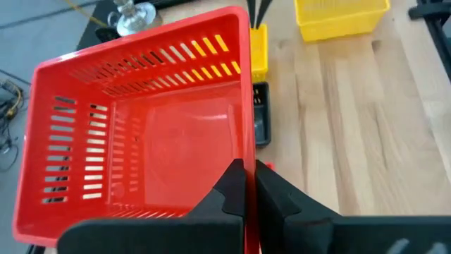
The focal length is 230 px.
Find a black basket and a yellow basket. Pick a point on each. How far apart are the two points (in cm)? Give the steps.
Black basket: at (262, 116), depth ≈ 41.8 cm
Yellow basket: at (320, 25), depth ≈ 41.7 cm
Offset in the image plane ≈ 19.8 cm
Depth offset = 41.8 − 41.7 = 0.1 cm
Total distance = √(offset in the image plane² + depth offset²) = √(19.8² + 0.1²) = 19.8 cm
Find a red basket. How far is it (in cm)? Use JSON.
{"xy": [139, 123], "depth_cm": 19.1}
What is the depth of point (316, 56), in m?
0.450
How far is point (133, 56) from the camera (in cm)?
14.7
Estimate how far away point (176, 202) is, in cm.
16.7
